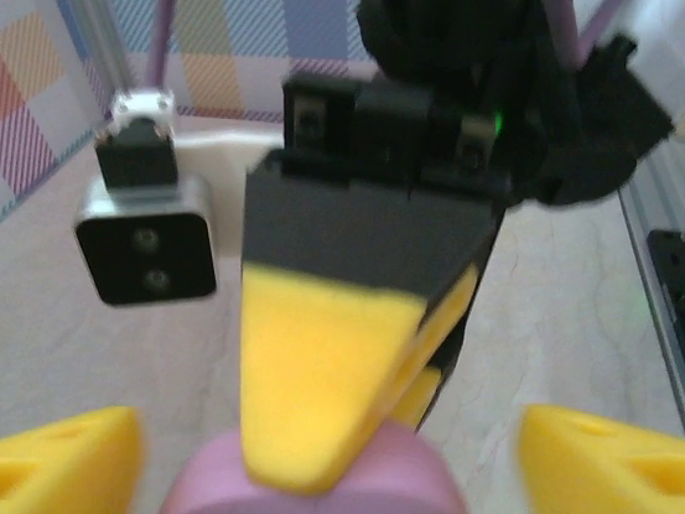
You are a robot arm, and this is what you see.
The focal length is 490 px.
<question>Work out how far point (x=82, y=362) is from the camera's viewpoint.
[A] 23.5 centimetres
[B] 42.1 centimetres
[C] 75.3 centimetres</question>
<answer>[B] 42.1 centimetres</answer>
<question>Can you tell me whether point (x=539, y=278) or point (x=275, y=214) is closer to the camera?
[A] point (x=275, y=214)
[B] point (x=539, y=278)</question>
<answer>[A] point (x=275, y=214)</answer>
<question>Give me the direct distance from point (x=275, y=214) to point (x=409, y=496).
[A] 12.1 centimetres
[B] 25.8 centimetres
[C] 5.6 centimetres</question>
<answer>[C] 5.6 centimetres</answer>
